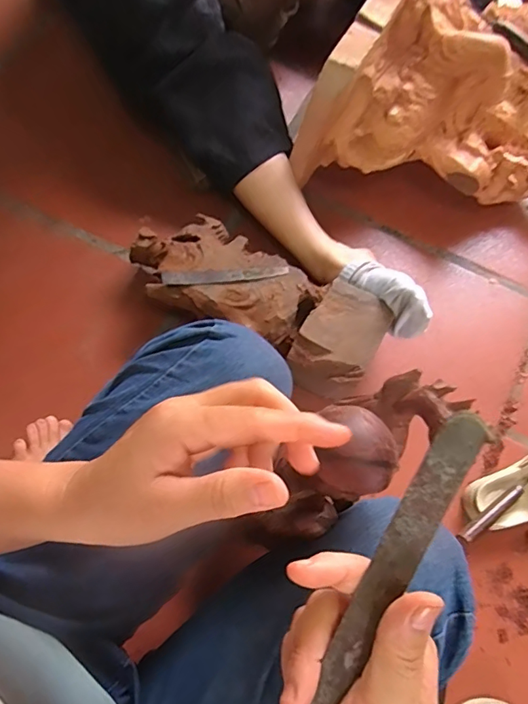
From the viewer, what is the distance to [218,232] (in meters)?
0.724

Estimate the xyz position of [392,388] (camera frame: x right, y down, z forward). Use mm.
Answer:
(80, 25, 309)

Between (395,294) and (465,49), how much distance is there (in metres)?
0.378

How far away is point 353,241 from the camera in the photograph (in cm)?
83.2

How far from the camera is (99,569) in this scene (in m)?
0.329

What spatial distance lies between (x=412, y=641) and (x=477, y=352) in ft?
2.182

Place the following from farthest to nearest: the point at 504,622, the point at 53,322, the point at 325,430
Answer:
1. the point at 53,322
2. the point at 504,622
3. the point at 325,430

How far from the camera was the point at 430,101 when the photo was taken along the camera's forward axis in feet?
2.573

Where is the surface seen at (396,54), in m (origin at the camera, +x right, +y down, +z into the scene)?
(0.185, -0.417, 0.778)

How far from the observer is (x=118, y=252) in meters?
0.776

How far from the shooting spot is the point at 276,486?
0.657ft

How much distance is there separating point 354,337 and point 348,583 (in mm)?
474

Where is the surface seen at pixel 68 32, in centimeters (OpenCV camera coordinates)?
(-31.1, -49.2, 81.4)

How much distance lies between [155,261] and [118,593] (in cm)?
48.4

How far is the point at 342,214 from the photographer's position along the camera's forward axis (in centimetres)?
85.8

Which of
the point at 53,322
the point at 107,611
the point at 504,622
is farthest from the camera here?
the point at 53,322

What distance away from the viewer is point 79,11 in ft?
2.662

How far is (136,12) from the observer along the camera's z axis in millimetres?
768

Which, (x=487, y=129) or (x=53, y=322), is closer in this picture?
(x=53, y=322)

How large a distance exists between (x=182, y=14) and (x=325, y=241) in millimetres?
389

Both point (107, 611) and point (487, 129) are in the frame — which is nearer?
point (107, 611)

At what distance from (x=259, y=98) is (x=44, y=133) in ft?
1.155

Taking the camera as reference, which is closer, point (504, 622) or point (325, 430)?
point (325, 430)
